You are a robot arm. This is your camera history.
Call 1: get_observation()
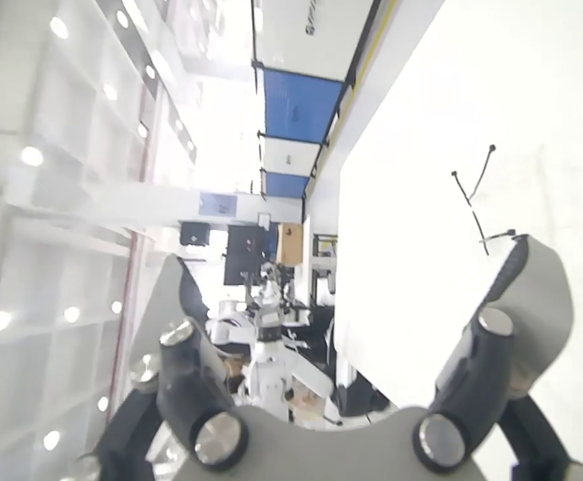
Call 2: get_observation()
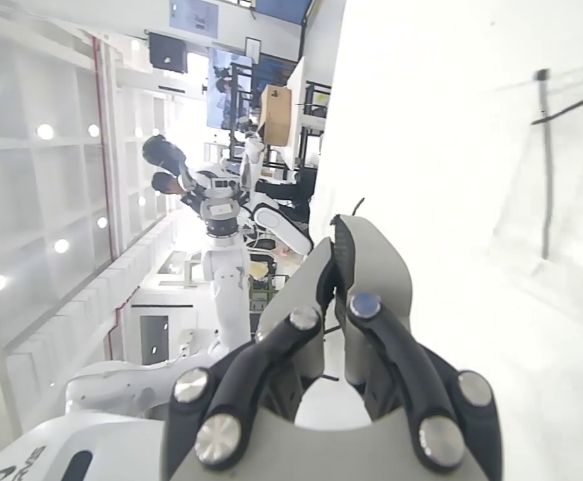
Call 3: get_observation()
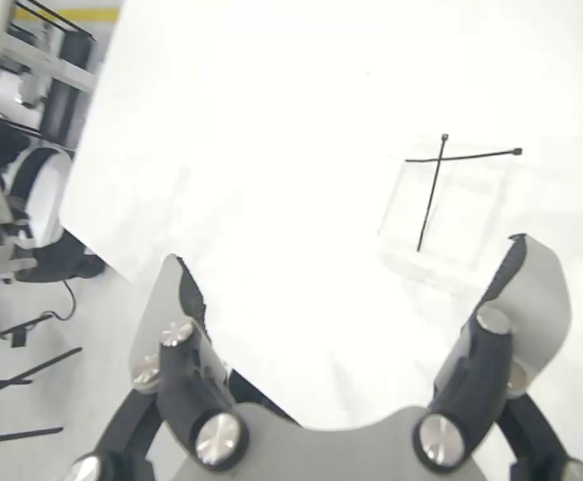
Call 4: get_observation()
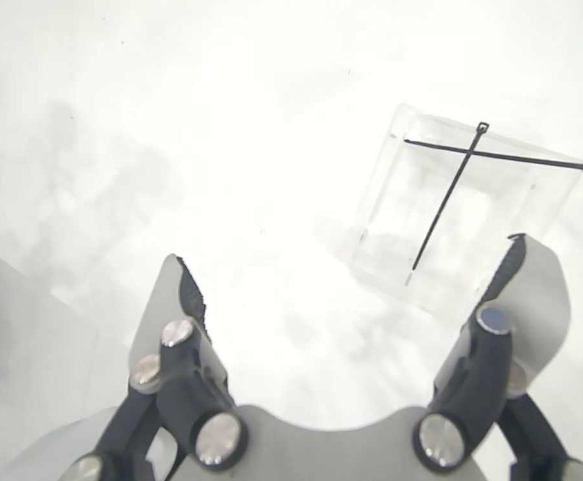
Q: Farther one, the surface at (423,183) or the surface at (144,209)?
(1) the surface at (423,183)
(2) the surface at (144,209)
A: 2
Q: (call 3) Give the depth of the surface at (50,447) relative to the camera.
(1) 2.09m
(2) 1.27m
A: 1
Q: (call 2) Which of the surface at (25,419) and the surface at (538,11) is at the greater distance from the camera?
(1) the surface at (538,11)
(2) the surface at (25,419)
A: 2
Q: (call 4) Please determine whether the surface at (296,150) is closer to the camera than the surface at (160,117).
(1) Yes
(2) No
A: 1
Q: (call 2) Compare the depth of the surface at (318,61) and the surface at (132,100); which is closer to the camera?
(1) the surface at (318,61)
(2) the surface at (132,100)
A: 1
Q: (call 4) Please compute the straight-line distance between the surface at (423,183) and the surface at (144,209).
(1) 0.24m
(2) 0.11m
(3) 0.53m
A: 1
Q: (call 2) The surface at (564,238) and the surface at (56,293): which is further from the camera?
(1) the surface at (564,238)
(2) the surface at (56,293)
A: 2
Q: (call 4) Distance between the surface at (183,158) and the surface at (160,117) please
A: 0.04m
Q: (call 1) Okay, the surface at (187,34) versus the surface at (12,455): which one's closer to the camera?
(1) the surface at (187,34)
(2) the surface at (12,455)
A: 2
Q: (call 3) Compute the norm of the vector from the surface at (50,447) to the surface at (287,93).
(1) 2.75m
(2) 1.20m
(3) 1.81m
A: 1
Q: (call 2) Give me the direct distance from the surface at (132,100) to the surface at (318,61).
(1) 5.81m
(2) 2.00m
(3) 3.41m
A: 3
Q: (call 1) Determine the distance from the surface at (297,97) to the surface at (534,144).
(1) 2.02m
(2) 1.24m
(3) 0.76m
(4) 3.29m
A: 4
